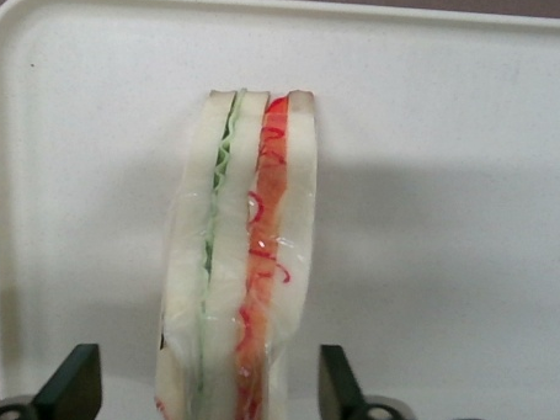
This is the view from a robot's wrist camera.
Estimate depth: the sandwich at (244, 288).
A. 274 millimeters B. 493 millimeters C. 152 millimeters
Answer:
C.
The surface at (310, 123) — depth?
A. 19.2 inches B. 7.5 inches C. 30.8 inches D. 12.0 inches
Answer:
B.
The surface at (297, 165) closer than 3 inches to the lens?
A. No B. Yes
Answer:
A.
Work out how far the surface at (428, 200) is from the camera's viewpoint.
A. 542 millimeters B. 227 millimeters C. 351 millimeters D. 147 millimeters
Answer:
B.
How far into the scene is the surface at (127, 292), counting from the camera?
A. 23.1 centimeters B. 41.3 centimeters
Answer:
A.
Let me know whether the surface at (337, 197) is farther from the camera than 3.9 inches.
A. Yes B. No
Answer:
A.
